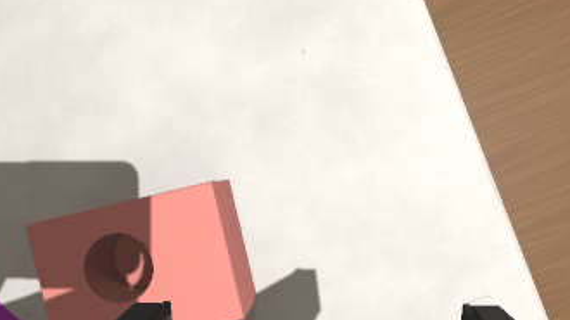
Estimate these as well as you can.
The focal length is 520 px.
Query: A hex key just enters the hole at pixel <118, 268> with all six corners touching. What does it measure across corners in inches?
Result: 0.9 in
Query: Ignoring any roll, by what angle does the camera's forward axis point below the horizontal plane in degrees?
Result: 85 deg
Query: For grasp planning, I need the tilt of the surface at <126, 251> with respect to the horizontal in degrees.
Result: 1 deg
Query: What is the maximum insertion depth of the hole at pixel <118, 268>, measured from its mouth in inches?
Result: 0.9 in
